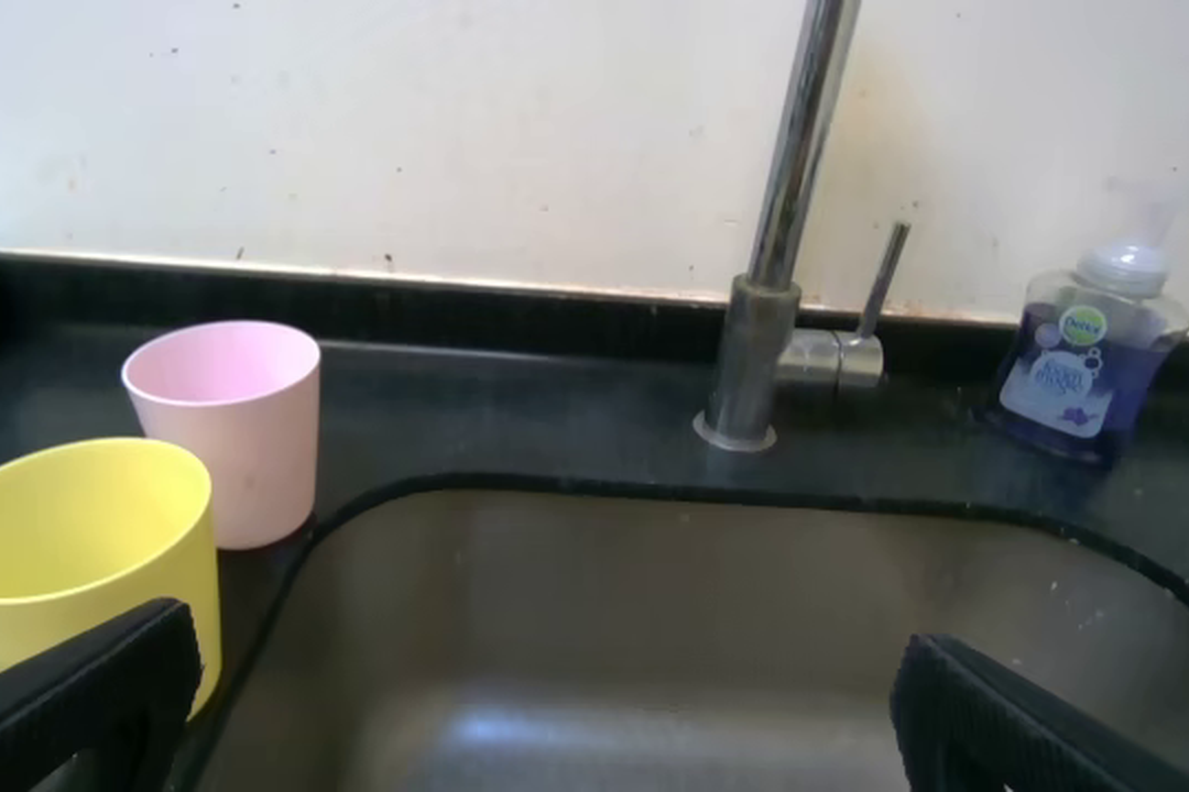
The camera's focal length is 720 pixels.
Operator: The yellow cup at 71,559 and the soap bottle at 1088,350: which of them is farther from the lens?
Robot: The soap bottle
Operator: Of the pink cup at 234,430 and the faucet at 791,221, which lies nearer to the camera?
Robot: The pink cup
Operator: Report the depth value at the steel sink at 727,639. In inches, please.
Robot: About 17 inches
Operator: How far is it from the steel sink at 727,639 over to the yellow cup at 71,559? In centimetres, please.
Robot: About 33 centimetres
